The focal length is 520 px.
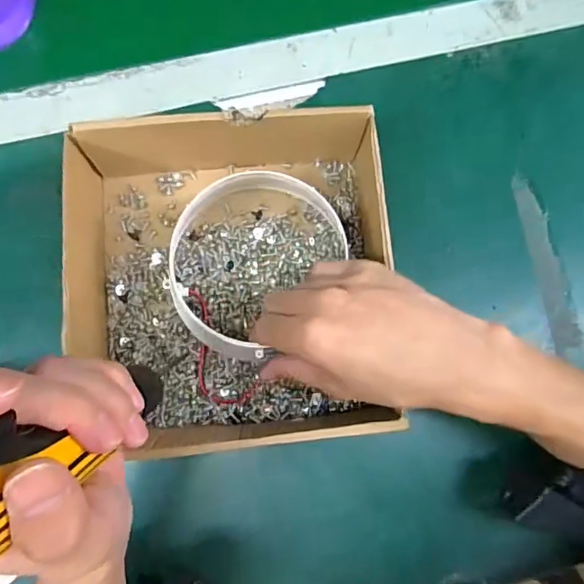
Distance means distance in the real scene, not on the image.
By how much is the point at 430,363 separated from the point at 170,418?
0.617 ft

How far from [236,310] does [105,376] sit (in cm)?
16.1

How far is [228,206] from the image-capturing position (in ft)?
1.261

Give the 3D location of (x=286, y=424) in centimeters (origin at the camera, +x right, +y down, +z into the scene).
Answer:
(-0.3, 9.2, 35.8)

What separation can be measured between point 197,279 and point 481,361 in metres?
0.201

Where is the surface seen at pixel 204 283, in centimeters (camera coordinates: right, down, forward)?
(-6.3, -0.6, 37.1)

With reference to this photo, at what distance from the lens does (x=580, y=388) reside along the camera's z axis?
0.285 metres

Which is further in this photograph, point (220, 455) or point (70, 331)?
point (220, 455)

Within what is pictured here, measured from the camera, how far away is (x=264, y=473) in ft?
1.230

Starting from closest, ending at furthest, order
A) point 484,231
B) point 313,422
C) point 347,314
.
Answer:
point 347,314
point 313,422
point 484,231

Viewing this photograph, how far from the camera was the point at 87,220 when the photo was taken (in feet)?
1.120

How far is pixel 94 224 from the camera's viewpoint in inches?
13.99

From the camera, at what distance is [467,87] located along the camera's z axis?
0.414 metres

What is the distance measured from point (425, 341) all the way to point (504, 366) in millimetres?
42

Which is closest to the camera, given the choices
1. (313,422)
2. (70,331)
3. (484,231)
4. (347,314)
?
(347,314)

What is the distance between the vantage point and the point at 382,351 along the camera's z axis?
269 mm

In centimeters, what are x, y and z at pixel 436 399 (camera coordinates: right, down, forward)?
(7.6, 5.6, 27.2)

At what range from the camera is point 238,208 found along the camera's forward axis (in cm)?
38.5

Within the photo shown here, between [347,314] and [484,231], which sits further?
[484,231]

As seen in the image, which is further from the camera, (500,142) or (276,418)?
(500,142)

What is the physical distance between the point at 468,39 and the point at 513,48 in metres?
0.040

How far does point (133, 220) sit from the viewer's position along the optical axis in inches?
14.89

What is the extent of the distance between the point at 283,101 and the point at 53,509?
0.338 meters
